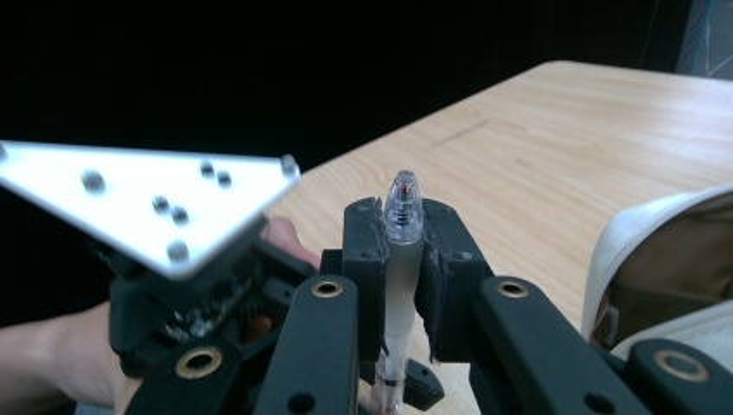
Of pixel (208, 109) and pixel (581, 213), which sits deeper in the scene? Pixel (208, 109)
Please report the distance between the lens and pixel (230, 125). Approximately 91.5 centimeters
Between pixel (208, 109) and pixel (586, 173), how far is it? Approximately 80.6 centimeters
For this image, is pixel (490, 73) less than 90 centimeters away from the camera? No
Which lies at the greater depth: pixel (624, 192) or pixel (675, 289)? Pixel (624, 192)
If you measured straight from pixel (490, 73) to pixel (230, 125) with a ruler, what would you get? Approximately 92.7 centimeters
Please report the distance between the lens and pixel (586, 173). Approximately 32.2 centimeters
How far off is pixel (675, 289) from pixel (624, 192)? Approximately 16.9 centimeters
